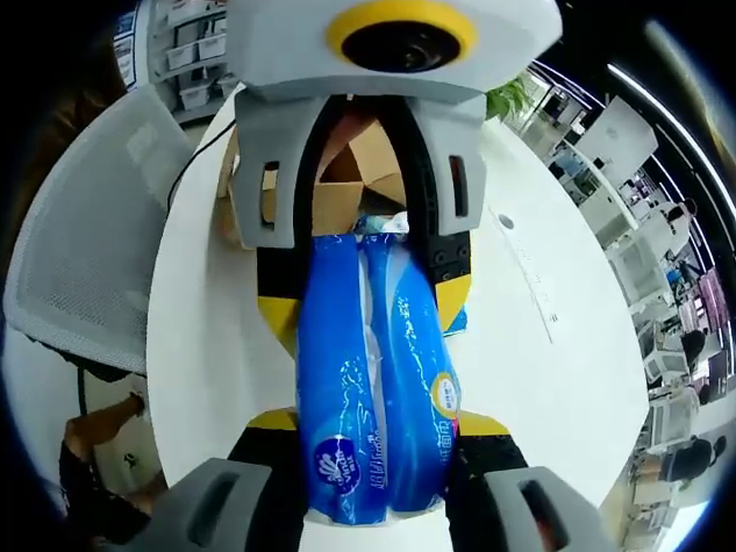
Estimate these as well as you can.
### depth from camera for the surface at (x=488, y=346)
Roughly 28.0 cm.

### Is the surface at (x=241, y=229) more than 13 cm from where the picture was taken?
No.

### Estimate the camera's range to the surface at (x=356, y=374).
Roughly 7.8 cm.

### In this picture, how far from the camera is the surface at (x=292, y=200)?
Roughly 8.6 cm.

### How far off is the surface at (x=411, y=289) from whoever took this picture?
Roughly 10.1 cm.

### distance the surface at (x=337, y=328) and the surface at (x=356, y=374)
Roughly 1.9 cm.

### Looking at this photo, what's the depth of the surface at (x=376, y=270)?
Roughly 10.5 cm.

